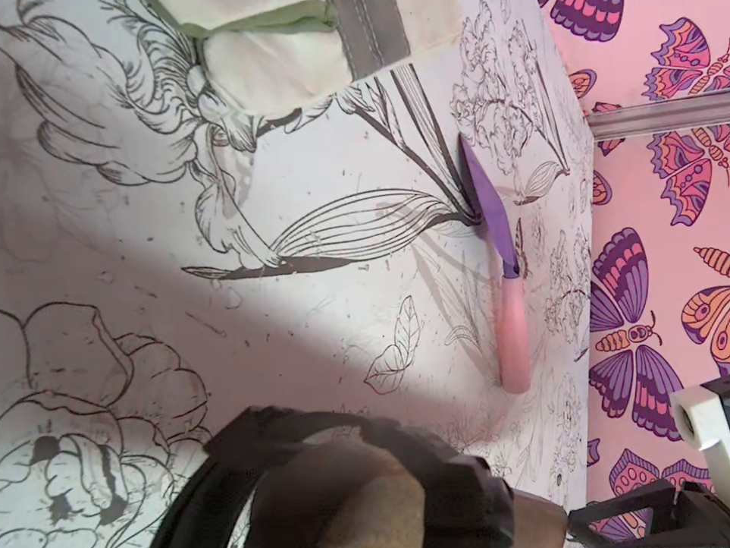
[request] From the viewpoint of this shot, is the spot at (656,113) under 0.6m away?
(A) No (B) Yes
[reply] A
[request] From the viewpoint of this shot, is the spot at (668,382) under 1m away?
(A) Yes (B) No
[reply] A
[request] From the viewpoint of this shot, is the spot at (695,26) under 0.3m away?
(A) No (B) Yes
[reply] A
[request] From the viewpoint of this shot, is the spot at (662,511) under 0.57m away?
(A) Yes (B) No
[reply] A
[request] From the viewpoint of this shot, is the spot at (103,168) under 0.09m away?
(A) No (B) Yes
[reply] A
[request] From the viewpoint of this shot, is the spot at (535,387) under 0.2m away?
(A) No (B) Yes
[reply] A
